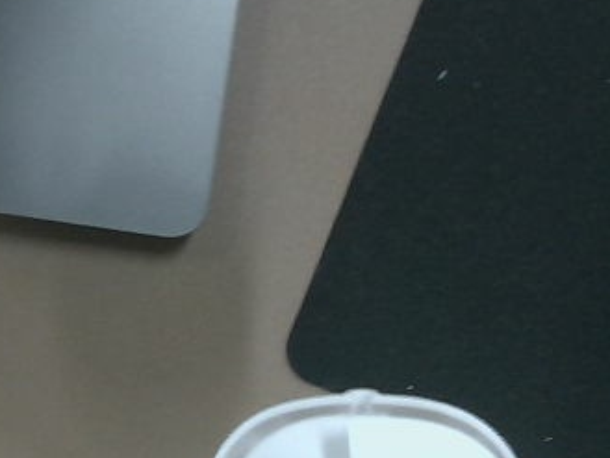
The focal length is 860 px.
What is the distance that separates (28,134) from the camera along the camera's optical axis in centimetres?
23.6

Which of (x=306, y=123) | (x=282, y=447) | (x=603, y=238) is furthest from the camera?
(x=603, y=238)

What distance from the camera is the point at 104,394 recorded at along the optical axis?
246 mm

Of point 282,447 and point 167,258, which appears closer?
point 282,447

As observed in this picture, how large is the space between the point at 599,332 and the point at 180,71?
0.16m

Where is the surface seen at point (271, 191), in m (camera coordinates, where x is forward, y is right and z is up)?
(0.258, -0.010, 0.011)

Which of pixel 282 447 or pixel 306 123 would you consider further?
pixel 306 123

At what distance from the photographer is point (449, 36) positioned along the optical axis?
0.27 m

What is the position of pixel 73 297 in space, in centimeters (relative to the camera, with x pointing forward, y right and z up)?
(24.5, -6.6, -2.0)

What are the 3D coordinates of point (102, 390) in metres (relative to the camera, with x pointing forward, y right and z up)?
(0.246, -0.058, -0.047)

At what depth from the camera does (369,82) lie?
0.27m

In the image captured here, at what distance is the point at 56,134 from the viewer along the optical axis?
23.8 centimetres

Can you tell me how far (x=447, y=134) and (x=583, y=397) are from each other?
97mm

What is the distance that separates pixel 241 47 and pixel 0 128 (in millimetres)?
72

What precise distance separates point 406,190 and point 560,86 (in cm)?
6.1

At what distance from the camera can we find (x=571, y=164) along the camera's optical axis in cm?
27.9

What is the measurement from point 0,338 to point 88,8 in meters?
0.10

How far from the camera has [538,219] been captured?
10.86 inches

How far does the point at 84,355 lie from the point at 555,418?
0.15 meters

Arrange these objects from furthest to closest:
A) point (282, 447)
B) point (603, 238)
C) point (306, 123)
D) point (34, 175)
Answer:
point (603, 238) → point (306, 123) → point (34, 175) → point (282, 447)

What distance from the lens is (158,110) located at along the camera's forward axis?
0.803ft

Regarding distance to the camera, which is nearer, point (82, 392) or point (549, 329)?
point (82, 392)

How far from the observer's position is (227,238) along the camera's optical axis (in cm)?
25.4
